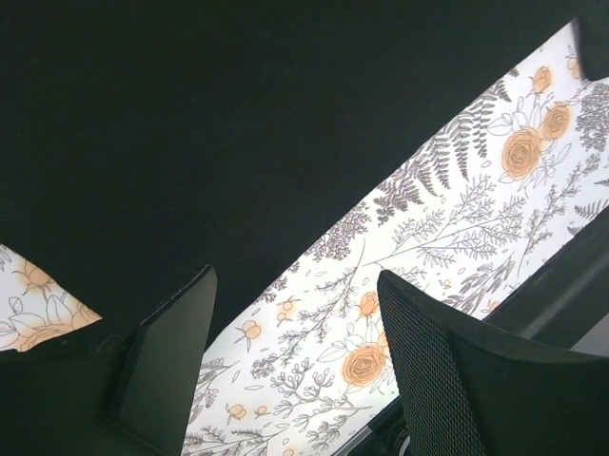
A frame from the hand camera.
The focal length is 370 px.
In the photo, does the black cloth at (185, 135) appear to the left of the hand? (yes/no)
Yes
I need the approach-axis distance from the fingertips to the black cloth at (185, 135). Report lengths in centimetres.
9.7 centimetres
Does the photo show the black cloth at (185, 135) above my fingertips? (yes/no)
Yes
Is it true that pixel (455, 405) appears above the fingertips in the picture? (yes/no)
No
